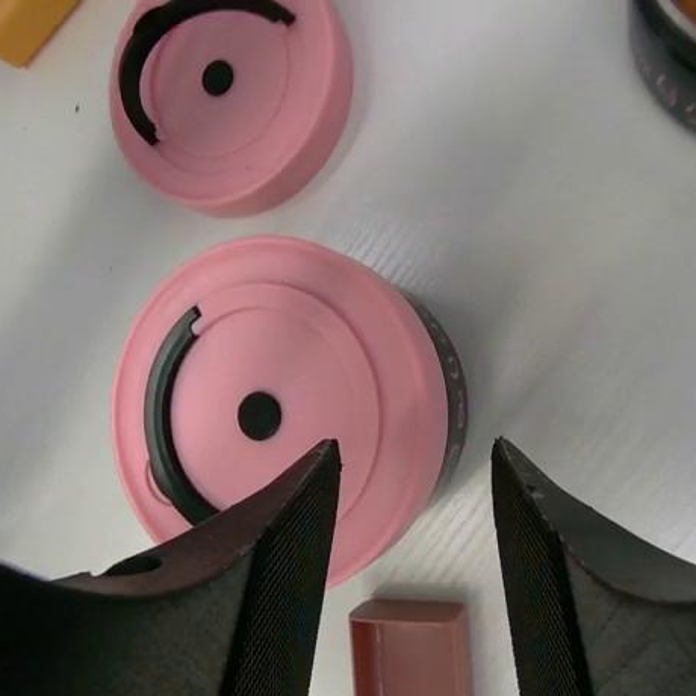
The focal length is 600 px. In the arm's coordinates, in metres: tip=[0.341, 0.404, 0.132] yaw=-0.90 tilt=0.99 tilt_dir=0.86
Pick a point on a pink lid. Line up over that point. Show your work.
Pink lid: pixel (233, 90)
Where the gripper would land: (442, 443)
Offset right in the picture ≈ -0.111 m
Offset up in the picture ≈ 0.158 m
Picture right, in the arm's axes = (cos(yaw), sin(yaw)) = (cos(-0.90), sin(-0.90)) = (0.622, -0.783)
Picture up, in the arm's axes = (-sin(yaw), cos(yaw)) = (0.783, 0.622)
Move = offset right × picture right + offset up × picture up = -0.111 × (0.622, -0.783) + 0.158 × (0.783, 0.622) = (0.055, 0.185) m
Target = tip + move = (0.341, 0.404) + (0.055, 0.185) = (0.396, 0.589) m
Length of the move = √(0.055² + 0.185²) = 0.193 m
Already lined up (within 0.02 m)? 0.193 ≥ 0.02, so no
